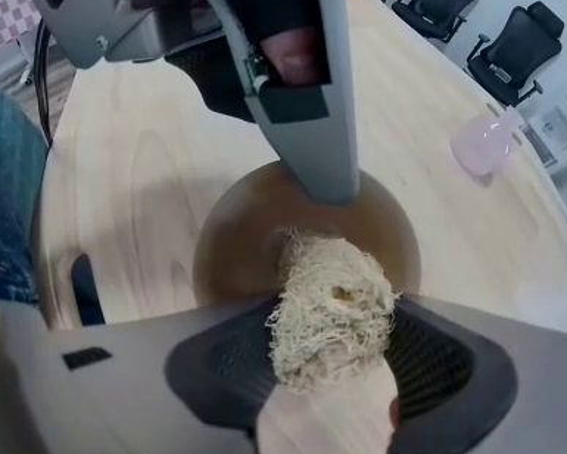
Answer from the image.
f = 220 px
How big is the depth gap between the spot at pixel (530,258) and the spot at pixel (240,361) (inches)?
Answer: My estimate is 4.3 inches.
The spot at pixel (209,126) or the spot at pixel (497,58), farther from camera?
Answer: The spot at pixel (497,58), it's more distant.
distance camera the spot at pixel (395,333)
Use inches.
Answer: Around 3.5 inches.
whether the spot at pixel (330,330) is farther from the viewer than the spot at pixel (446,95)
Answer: no
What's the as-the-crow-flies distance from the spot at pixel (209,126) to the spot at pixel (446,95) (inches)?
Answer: Around 15.2 inches.
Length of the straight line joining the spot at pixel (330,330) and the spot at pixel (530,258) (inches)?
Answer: Approximately 12.8 inches.
